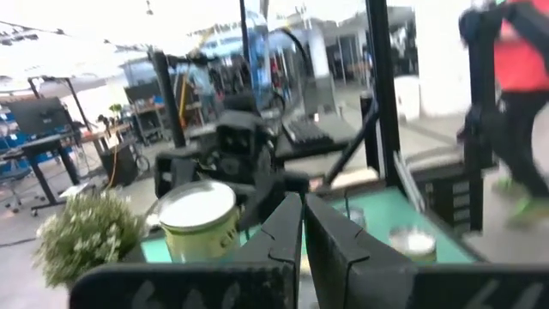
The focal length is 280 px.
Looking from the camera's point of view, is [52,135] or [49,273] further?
[52,135]

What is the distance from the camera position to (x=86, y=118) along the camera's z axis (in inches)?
180.45

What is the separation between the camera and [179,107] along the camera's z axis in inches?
45.82

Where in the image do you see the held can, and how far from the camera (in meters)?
[200, 221], 0.219 meters

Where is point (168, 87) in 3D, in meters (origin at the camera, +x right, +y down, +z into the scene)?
(-0.438, -0.283, 1.118)

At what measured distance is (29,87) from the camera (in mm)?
4264

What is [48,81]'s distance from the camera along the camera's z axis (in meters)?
4.347

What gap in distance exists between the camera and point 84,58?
449.2 centimetres

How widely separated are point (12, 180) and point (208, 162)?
5.632 metres

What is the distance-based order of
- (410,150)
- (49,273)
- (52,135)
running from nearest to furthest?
(49,273) → (410,150) → (52,135)

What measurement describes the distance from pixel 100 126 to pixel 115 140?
1.091 feet

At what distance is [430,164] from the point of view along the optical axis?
81.4 cm

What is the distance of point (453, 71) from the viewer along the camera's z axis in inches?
153.54

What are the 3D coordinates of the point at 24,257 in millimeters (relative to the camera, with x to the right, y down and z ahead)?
(-2487, 982, 2709)

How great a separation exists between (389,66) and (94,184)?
180.38 inches

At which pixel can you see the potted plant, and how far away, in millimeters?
[82,236], 449 millimeters

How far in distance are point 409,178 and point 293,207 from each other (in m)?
0.668

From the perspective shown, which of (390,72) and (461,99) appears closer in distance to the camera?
(390,72)

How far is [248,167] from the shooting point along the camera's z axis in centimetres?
33.5
